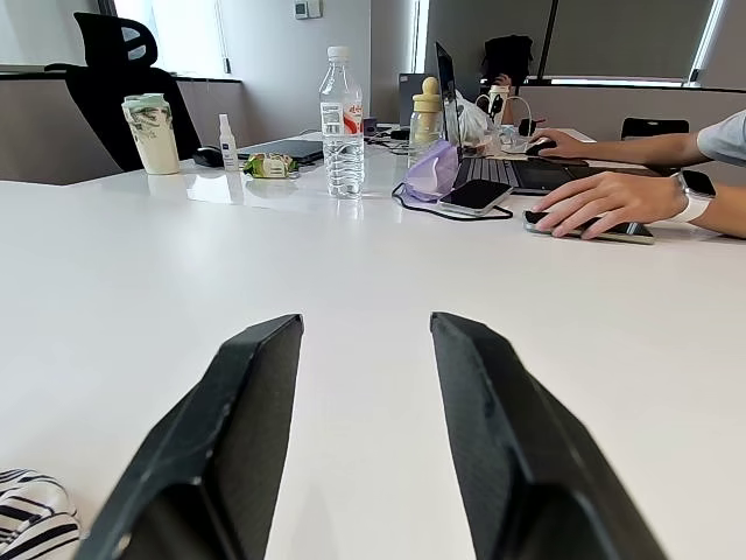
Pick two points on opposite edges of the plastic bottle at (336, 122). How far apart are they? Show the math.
Actual size ≈ 6.7 cm
Endpoints: (321, 123), (360, 122)
Size in pixels = sqrt((360 - 321)^2 + (123 - 122)^2) = 39 px
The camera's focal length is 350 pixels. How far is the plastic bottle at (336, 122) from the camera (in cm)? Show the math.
Depth = focal length * actual size / size in pixels = 350 * 6.7 / 39 = 60.1 cm
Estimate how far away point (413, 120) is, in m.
0.886
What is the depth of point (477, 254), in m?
0.458
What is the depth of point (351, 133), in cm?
61.4
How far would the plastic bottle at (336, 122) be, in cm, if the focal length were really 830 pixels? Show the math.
Depth = focal length * actual size / size in pixels = 830 * 6.7 / 39 = 142.6 cm
